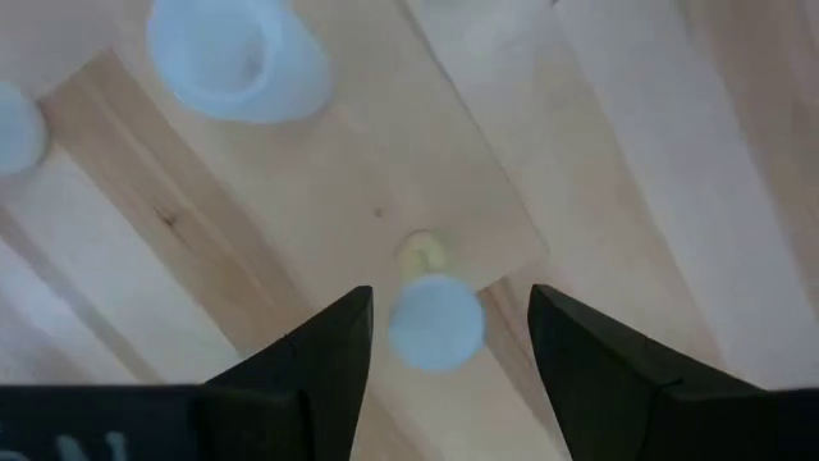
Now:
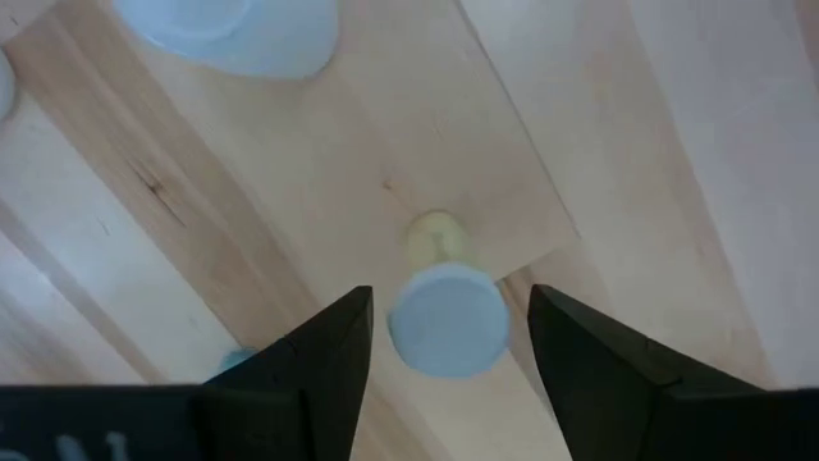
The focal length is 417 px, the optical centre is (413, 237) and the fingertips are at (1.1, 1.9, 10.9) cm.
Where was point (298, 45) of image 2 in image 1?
[303, 98]
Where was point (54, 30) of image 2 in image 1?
[84, 86]
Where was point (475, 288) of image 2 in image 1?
[457, 292]
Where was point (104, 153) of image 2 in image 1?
[125, 192]
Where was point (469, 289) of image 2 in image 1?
[452, 293]
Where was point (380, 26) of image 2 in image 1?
[369, 76]
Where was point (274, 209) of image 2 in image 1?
[278, 235]
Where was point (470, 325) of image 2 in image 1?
[453, 323]
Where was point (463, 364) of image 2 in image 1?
[447, 355]
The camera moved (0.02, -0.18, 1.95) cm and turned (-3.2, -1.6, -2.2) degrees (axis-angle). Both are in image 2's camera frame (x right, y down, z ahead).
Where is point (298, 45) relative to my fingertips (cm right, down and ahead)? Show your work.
Match in image 1: (303, 98)
Lens distortion: small
With the camera's turn undone = (303, 98) rotated by (3.2, 1.6, 2.2) degrees = (319, 69)
Parallax in y = 69 - 45 = 24 px
Pixels from centre = 69 - 237 = -168 px
Depth = (focal length * move down - pixels from centre * move ahead) / parallax = (417 * (-0.18) - (-168) * 1.95) / 24 = (-75.06 - (-327.6)) / 24 = 252.54 / 24 = 10.5 cm
Right of the camera = (x - centre x) * depth / focal length = (298 - 413) * 10.5 / 417 = -2.9 cm
Down from the camera = (y - centre y) * depth / focal length = (45 - 237) * 10.5 / 417 = -4.8 cm
Offset = (right, down, depth) - fingertips = (-2.9, -4.8, 10.5) - (1.1, 1.9, 10.9) = (-4.0, -6.7, -0.4) cm
Between the fingers? no
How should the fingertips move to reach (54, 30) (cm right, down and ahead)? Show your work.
Match in image 1: (84, 86)
Lens distortion: small
With the camera's turn undone = (84, 86) rotated by (3.2, 1.6, 2.2) degrees = (102, 50)
Parallax in x = 102 - 54 = 48 px
Pixels from centre = 102 - 413 = -311 px
Depth = (focal length * move right - pixels from centre * move ahead) / parallax = (417 * 0.02 - (-311) * 1.95) / 48 = (8.34 - (-606.45)) / 48 = 614.79 / 48 = 12.8 cm
Right of the camera ~ -11.2 cm
Down from the camera ~ -6.4 cm
Offset = (right, down, depth) - fingertips = (-11.2, -6.4, 12.8) - (1.1, 1.9, 10.9) = (-12.3, -8.3, 1.9) cm
Between the fingers? no
